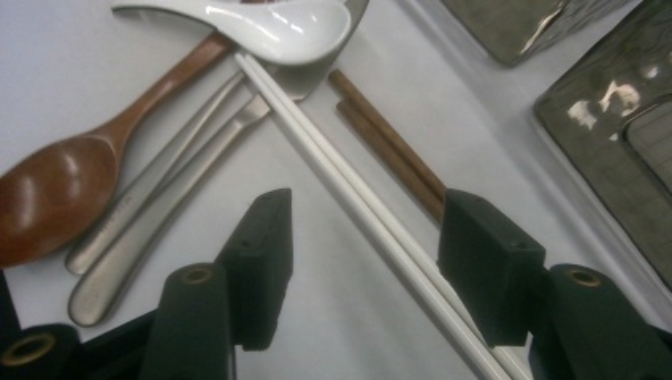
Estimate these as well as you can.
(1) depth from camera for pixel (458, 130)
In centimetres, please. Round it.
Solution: 18 cm
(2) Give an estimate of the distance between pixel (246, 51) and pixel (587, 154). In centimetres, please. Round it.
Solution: 18 cm
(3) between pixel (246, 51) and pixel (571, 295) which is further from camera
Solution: Pixel (246, 51)
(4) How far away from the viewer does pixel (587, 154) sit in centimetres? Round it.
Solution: 16 cm
